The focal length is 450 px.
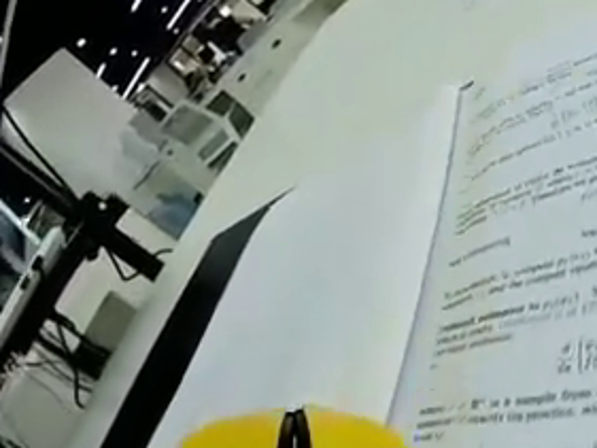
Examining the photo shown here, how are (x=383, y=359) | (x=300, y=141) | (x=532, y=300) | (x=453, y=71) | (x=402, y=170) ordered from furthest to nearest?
(x=300, y=141)
(x=453, y=71)
(x=402, y=170)
(x=383, y=359)
(x=532, y=300)

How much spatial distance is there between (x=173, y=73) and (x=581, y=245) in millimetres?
5341

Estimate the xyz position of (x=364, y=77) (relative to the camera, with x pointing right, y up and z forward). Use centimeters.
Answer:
(6.5, 14.3, 41.9)

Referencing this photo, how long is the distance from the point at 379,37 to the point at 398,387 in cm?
45.4

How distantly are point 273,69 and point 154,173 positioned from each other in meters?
1.817

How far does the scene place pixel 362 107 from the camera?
0.365 meters

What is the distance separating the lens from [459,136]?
0.640ft

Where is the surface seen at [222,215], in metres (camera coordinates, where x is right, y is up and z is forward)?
(-0.086, 0.010, 0.505)

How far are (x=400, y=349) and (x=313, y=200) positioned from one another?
0.562ft

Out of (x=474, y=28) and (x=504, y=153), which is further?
(x=474, y=28)

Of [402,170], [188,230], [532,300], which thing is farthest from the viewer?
[188,230]

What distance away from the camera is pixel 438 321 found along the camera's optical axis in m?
0.135

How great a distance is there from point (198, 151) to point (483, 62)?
320.9 cm

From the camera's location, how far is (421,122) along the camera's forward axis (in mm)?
241

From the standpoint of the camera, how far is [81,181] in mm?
3938

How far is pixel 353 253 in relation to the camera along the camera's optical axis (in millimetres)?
211

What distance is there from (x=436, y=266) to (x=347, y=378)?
0.167 feet

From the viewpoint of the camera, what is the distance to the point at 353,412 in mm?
138

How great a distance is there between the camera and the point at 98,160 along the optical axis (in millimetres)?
3970

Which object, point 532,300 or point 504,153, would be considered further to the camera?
point 504,153

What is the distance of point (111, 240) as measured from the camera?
0.566m

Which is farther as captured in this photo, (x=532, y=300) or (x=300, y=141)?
(x=300, y=141)

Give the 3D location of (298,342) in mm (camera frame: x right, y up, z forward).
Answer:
(0, -54, 199)
